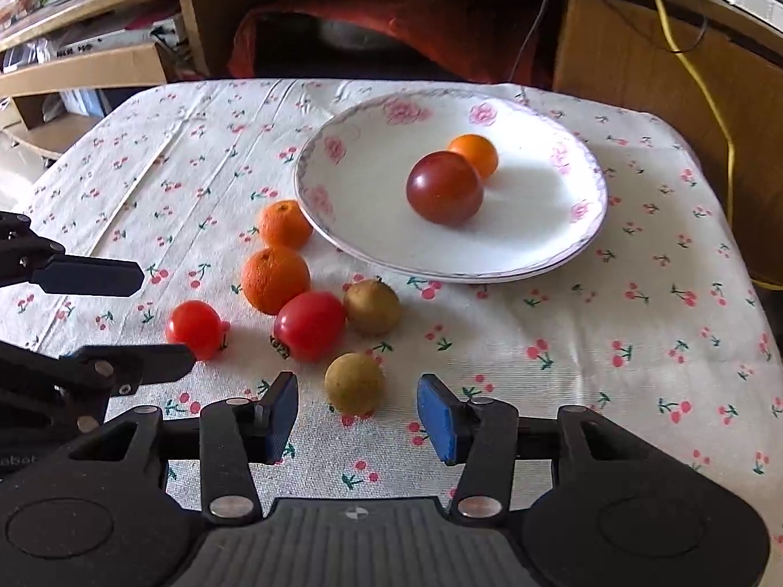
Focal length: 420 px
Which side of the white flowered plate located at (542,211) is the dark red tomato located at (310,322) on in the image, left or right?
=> left
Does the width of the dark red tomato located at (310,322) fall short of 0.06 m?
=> yes
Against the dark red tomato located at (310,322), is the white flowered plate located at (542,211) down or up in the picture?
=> up
